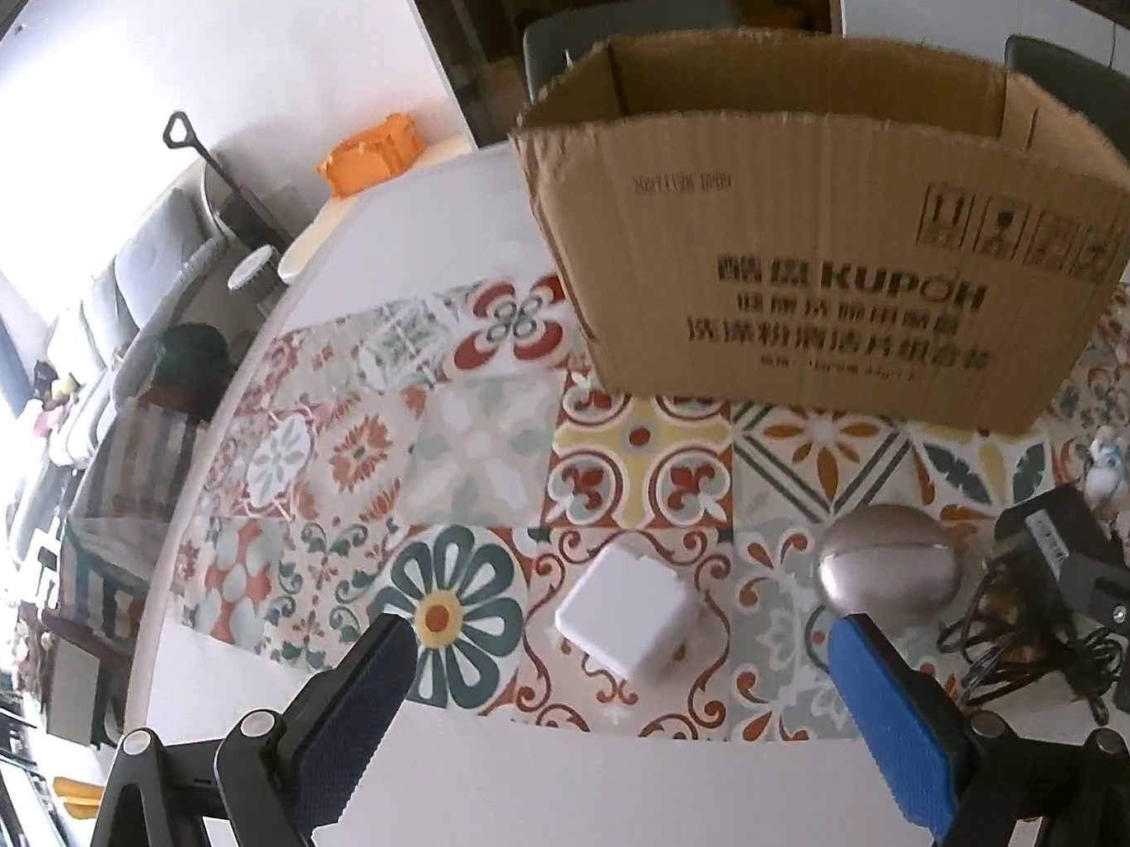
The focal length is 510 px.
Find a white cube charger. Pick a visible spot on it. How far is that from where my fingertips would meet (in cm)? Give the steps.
Where the fingertips would meet: at (622, 607), depth ≈ 13.1 cm
White cube charger: at (626, 624), depth ≈ 18.1 cm
Forward = object depth − fingertip depth = 18.1 − 13.1 = 5.0 cm
Right of the fingertips ≈ 0.2 cm
Down from the fingertips ≈ 2.0 cm
Total distance = √(forward² + right² + down²) = √(5.0² + 0.2² + 2.0²) = 5.4 cm
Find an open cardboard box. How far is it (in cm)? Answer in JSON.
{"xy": [835, 245], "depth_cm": 14.8}
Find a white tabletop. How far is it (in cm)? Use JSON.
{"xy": [588, 839], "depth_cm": 16.7}
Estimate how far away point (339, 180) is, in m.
1.172
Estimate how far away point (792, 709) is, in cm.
17.8
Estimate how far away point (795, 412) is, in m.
0.243
